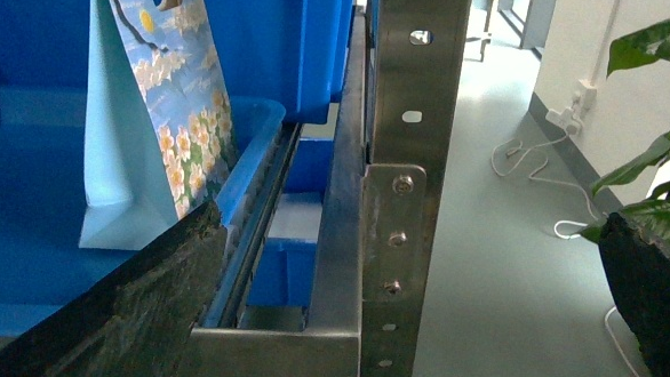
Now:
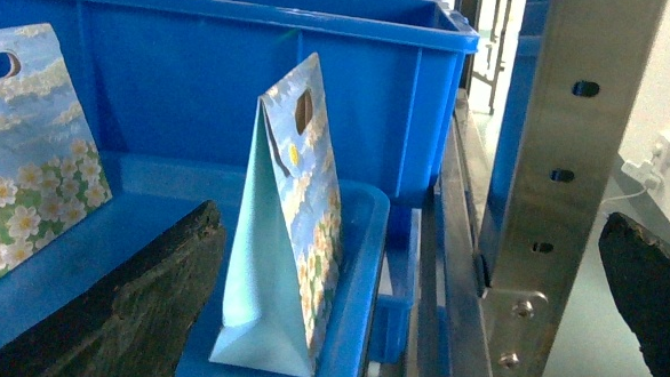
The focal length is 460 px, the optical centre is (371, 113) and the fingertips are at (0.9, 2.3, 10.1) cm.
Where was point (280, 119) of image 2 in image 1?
out of view
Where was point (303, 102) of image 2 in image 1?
out of view
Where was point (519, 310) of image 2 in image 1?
[400, 184]
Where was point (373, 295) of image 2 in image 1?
[256, 176]
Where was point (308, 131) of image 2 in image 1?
[173, 14]
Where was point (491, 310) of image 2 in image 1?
[373, 187]
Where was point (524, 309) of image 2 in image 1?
[404, 183]
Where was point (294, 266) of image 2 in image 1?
[154, 134]
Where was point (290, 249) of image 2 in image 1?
[147, 115]
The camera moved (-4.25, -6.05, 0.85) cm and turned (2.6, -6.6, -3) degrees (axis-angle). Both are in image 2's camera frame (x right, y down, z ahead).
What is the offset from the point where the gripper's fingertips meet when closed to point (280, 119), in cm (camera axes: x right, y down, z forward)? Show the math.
Same point in image 1: out of view, so can't triangulate
Estimated depth ≈ 23.2 cm
Right of the camera = (x − centre x) × depth / focal length = (280 − 371) × 23.2 / 460 = -4.6 cm
Down from the camera = (y − centre y) × depth / focal length = (119 − 113) × 23.2 / 460 = 0.3 cm
From the fingertips = (right, down, depth) − fingertips = (-4.6, 0.3, 23.2) − (0.9, 2.3, 10.1) = (-5.5, -2.0, 13.1) cm
Between the fingers? no
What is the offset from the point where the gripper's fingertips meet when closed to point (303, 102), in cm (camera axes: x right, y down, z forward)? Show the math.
Same point in image 1: out of view, so can't triangulate
Estimated depth ≈ 27.0 cm
Right of the camera = (x − centre x) × depth / focal length = (303 − 371) × 27.0 / 460 = -4.0 cm
Down from the camera = (y − centre y) × depth / focal length = (102 − 113) × 27.0 / 460 = -0.6 cm
From the fingertips = (right, down, depth) − fingertips = (-4.0, -0.6, 27.0) − (0.9, 2.3, 10.1) = (-4.9, -2.9, 16.9) cm
Between the fingers? no
